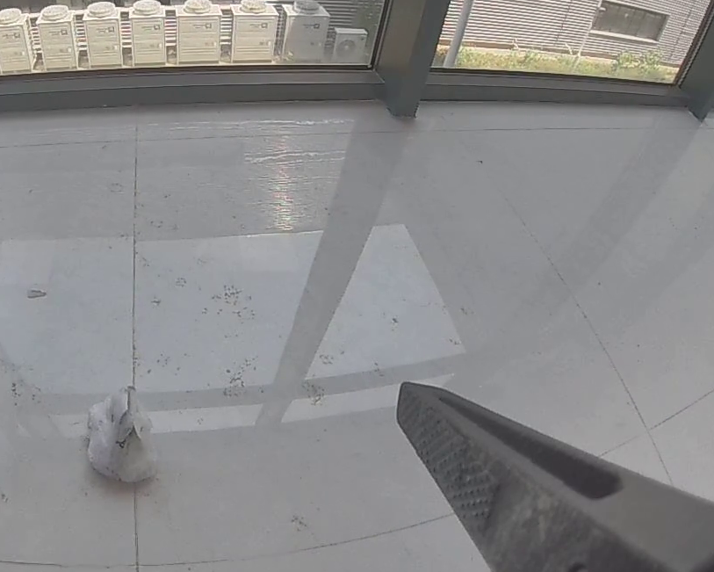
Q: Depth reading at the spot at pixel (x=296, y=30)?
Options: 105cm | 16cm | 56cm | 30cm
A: 105cm
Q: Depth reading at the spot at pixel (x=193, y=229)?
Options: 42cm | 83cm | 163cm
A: 83cm
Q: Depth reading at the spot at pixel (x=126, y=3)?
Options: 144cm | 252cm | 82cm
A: 82cm
